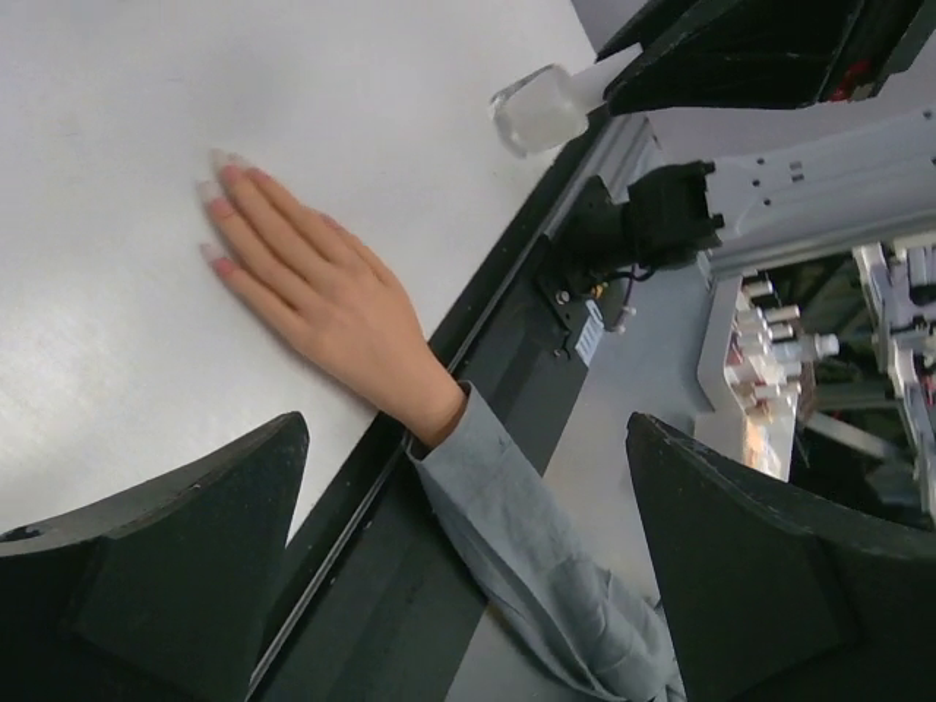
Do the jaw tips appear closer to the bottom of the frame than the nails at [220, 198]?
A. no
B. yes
B. yes
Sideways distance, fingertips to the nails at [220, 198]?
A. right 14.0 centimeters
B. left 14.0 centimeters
B. left 14.0 centimeters
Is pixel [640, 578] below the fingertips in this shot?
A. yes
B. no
A. yes
